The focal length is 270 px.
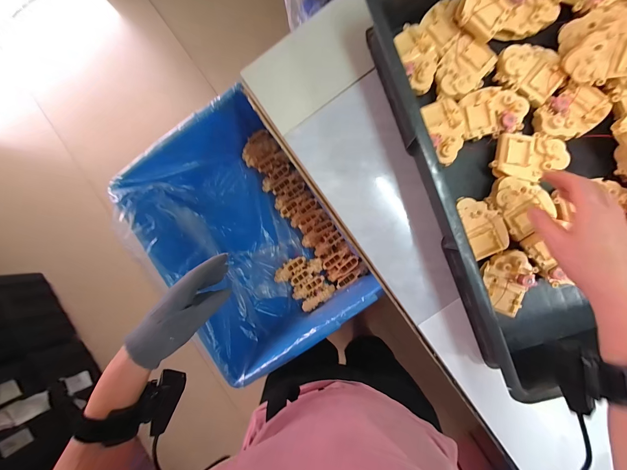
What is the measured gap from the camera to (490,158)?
1.416ft

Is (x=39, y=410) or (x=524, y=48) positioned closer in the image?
(x=524, y=48)

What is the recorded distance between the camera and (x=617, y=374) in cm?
24.2

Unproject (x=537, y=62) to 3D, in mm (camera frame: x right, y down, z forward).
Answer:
(340, -262, 409)

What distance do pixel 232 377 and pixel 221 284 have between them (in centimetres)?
19.5

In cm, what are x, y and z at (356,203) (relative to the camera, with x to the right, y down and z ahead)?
(7.5, -5.4, 46.7)

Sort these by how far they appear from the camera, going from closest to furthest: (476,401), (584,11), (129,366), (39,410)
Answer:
1. (129,366)
2. (584,11)
3. (476,401)
4. (39,410)

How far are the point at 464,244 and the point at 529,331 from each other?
215mm

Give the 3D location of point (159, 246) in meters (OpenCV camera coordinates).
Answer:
(-0.323, 0.024, 0.564)

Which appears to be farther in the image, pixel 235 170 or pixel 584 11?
pixel 235 170

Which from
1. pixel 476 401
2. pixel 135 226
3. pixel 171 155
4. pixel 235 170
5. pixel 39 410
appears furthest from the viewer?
pixel 39 410

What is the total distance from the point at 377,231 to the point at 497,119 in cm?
24.8

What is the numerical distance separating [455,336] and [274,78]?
1.765 ft

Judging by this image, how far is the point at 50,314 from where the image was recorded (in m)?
1.17

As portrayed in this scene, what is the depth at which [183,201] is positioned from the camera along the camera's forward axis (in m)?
0.71

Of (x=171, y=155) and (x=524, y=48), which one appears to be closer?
(x=524, y=48)

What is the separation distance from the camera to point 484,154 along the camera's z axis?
1.425 feet

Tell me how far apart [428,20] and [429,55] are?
52 mm

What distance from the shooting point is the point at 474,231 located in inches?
16.26

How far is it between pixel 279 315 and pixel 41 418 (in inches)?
41.97

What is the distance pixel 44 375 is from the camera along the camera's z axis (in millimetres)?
1030

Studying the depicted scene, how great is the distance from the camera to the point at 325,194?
0.47 metres

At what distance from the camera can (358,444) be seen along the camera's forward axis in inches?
9.88
